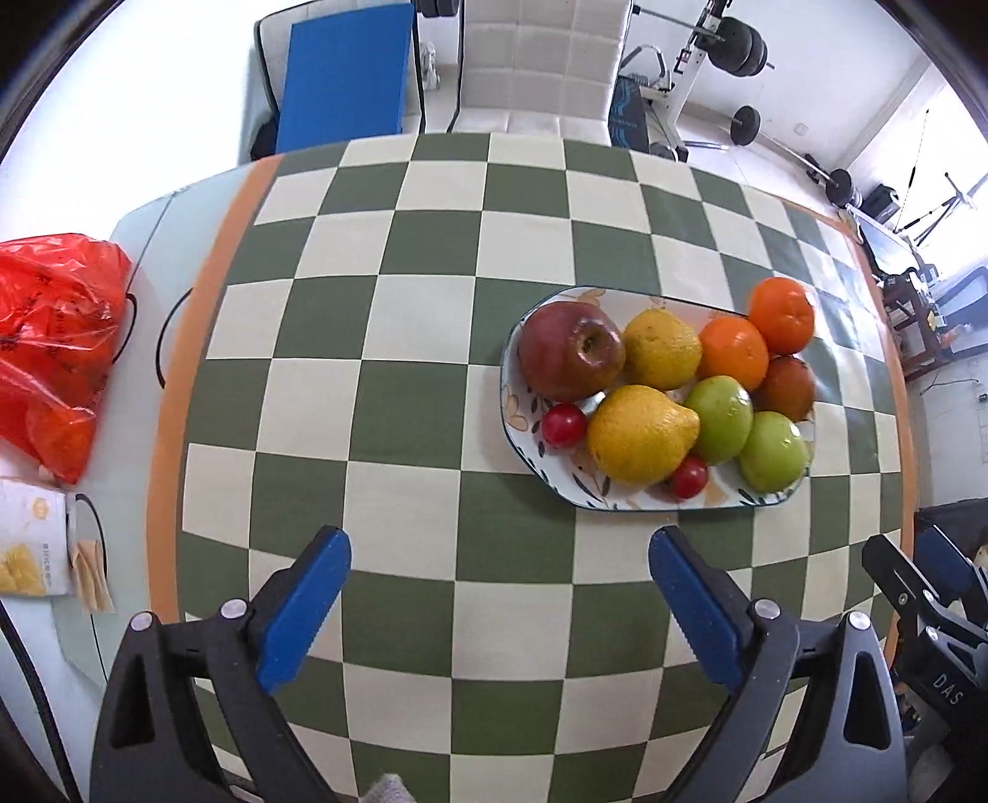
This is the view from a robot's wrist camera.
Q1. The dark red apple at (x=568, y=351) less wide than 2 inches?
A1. no

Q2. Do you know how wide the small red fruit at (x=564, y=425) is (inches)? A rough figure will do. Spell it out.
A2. one inch

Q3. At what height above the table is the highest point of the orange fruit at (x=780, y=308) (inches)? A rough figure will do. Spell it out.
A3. three inches

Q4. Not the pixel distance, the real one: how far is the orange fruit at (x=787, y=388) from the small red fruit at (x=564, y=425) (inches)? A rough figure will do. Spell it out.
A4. seven inches

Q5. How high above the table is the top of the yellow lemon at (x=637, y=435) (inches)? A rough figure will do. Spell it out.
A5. three inches

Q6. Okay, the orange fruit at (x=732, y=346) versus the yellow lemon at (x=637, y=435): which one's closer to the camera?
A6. the yellow lemon

